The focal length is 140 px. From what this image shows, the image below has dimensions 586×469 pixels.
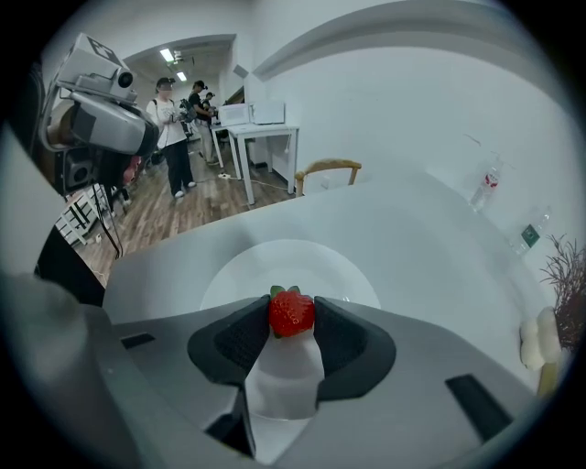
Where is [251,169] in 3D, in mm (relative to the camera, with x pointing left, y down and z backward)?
(692, -1054, -2159)

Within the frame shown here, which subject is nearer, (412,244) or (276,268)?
(276,268)

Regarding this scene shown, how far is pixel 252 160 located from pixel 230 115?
853mm

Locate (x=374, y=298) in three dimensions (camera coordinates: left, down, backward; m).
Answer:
(-0.076, 0.062, -0.111)

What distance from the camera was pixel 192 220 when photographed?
51.81 inches

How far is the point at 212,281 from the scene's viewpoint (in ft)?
0.389

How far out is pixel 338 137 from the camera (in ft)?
2.661

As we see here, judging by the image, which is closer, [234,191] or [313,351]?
[313,351]

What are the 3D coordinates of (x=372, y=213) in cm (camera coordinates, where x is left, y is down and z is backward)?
(-13.6, -3.0, -21.6)

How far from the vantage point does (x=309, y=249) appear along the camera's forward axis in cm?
15.1

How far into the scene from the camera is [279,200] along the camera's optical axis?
1558 millimetres

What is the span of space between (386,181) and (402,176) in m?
0.406

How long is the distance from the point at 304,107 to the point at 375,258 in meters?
1.346

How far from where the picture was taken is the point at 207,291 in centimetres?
11.1

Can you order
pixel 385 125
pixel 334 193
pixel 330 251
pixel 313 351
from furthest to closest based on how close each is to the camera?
pixel 385 125, pixel 334 193, pixel 330 251, pixel 313 351

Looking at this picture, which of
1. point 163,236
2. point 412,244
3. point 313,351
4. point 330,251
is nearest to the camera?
point 313,351

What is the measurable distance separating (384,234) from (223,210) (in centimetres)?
155.5

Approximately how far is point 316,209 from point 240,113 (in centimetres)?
187.7

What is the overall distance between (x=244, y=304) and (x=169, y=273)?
125 mm

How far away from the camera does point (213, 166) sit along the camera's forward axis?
2.348 meters

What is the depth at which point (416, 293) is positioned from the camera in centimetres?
11.9

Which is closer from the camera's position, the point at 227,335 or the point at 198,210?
the point at 227,335

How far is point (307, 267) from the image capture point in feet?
0.454
